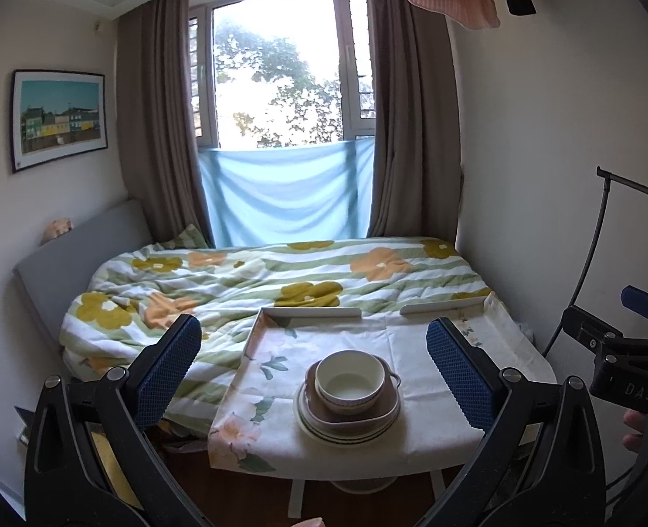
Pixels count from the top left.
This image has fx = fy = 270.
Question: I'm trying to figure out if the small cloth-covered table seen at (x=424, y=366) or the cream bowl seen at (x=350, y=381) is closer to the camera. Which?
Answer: the cream bowl

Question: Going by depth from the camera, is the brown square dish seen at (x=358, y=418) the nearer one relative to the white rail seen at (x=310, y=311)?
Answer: yes

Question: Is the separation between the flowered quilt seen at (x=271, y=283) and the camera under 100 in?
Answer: yes

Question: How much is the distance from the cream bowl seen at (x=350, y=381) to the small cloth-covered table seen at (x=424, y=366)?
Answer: 8.3 in

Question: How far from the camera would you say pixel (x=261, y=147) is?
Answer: 63.8 in

